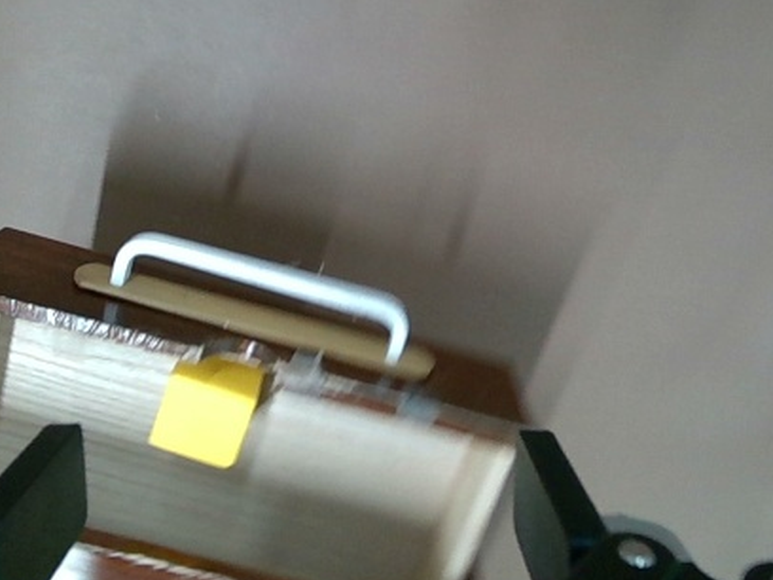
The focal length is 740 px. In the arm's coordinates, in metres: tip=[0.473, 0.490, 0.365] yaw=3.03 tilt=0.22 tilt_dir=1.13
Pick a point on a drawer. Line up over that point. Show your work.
Drawer: pixel (334, 489)
Where the gripper would land: (371, 99)
Offset right in the picture: about -0.019 m
Offset up in the picture: about -0.231 m
Picture right, in the arm's axes = (cos(yaw), sin(yaw)) = (cos(3.03), sin(3.03)) = (-0.994, 0.111)
Picture up, in the arm's axes = (-sin(yaw), cos(yaw)) = (-0.111, -0.994)
Move = offset right * picture right + offset up * picture up = -0.019 * (-0.994, 0.111) + (-0.231) * (-0.111, -0.994) = (0.045, 0.228) m
Goal = tip + move = (0.473, 0.490) + (0.045, 0.228) = (0.518, 0.718) m
Distance to move = sqrt(0.045^2 + 0.228^2) = 0.232 m
Already lined up (within 0.02 m)? 0.232 >= 0.02, so no
